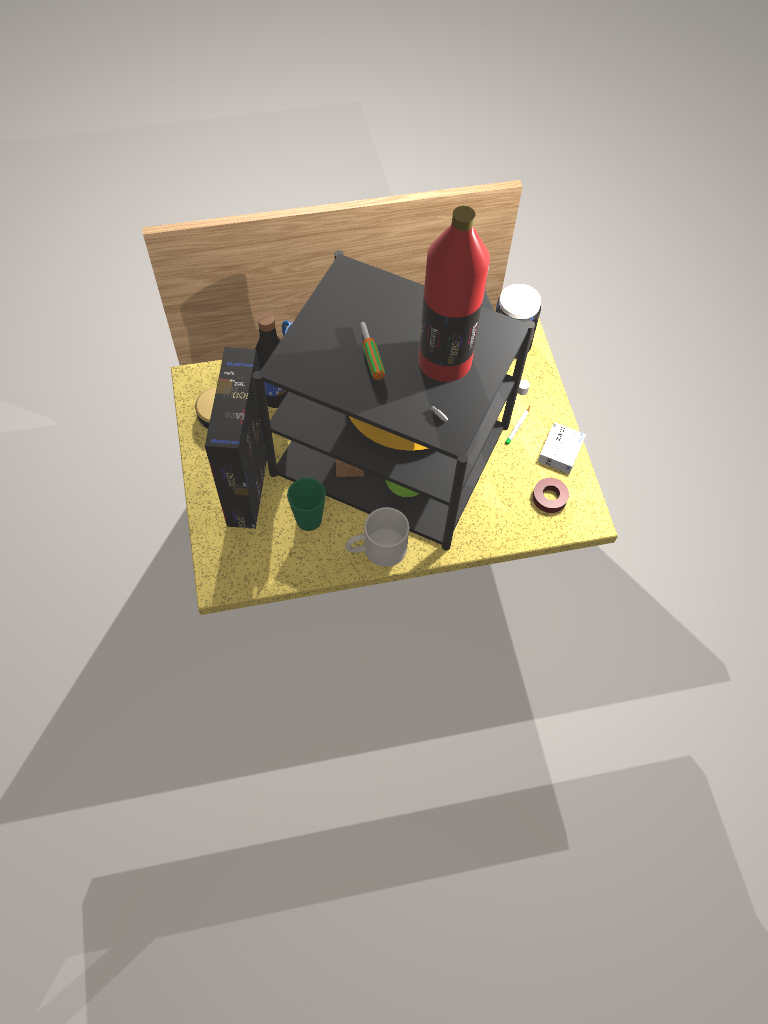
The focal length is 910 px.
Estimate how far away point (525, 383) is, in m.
1.818
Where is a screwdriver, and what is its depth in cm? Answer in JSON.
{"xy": [372, 354], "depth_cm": 146.0}
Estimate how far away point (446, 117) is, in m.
3.435
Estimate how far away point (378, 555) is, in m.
1.608
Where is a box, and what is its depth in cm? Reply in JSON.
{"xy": [561, 448], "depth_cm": 173.9}
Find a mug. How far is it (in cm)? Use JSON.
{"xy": [385, 533], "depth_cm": 167.0}
